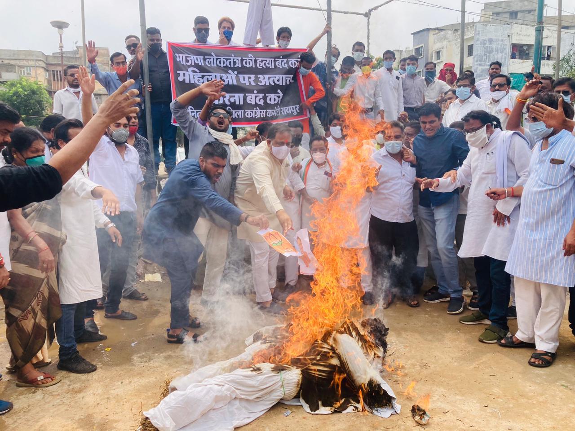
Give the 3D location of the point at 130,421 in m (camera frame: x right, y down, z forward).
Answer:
(-1.31, 1.72, 3.61)

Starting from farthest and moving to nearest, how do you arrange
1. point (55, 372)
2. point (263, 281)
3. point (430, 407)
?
point (263, 281) → point (55, 372) → point (430, 407)

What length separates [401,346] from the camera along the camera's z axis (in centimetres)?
501

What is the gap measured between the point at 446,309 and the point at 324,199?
2404 mm

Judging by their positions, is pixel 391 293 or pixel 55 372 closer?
pixel 55 372

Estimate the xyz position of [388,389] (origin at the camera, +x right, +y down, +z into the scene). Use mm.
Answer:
(877, 1511, 3750)

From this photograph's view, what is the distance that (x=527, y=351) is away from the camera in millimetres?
4805

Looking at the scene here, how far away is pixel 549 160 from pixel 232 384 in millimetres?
3859

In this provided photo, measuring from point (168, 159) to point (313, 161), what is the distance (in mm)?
2743

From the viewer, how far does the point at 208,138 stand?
6.38 metres

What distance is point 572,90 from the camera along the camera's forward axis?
6859mm

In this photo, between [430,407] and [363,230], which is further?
[363,230]

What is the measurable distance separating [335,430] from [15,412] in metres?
2.77

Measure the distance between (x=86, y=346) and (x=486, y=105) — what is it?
7839 millimetres

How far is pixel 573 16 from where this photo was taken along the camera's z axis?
5078 cm

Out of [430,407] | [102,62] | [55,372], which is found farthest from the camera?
[102,62]

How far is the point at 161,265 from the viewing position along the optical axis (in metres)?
5.16

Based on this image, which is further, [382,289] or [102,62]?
[102,62]

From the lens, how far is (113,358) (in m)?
4.81

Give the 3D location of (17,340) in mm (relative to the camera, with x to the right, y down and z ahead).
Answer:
(-2568, 1187, 4125)

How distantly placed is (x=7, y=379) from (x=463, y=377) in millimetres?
4538

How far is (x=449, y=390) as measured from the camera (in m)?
4.01

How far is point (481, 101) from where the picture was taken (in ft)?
27.4
